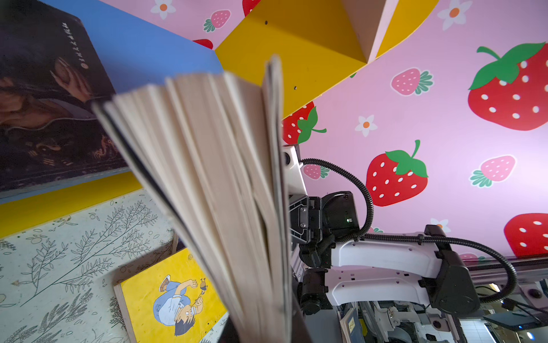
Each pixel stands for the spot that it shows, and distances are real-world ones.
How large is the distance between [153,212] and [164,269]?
0.099 metres

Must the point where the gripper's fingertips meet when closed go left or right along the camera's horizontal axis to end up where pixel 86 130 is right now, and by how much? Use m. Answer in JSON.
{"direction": "left", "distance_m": 0.148}

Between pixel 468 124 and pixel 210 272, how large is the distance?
2.433 ft

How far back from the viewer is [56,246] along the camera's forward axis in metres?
0.235

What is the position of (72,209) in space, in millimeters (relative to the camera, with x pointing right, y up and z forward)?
(-254, -36, 250)

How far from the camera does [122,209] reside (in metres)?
0.309

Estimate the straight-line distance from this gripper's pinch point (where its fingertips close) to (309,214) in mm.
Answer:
211

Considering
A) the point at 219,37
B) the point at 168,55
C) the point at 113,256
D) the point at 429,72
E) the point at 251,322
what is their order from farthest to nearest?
the point at 219,37 → the point at 429,72 → the point at 168,55 → the point at 113,256 → the point at 251,322

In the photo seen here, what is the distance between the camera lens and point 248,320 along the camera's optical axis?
64mm

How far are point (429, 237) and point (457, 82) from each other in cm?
42.7

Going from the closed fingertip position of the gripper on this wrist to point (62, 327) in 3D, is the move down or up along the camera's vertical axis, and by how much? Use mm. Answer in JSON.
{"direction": "down", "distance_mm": 107}

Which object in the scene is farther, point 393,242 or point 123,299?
point 393,242

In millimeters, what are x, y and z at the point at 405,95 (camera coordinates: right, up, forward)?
(404, 229, 555)

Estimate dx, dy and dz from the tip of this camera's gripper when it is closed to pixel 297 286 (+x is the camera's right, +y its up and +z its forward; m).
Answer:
(0.089, -0.225, 0.439)

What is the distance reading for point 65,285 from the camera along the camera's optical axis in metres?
0.231

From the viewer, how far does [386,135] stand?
23.63 inches

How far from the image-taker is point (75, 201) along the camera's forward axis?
10.08 inches

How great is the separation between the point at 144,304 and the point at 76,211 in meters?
0.151

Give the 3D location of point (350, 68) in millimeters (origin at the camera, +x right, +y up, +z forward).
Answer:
(149, 183, 336)

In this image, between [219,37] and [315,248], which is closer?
[315,248]

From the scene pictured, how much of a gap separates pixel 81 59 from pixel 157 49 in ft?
0.481

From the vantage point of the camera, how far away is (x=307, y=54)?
1.171 feet

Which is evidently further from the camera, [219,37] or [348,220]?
[219,37]

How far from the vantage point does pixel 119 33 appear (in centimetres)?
24.5

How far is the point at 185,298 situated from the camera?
1.052ft

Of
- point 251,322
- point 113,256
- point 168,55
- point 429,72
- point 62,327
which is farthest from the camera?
point 429,72

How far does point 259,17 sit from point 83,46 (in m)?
0.312
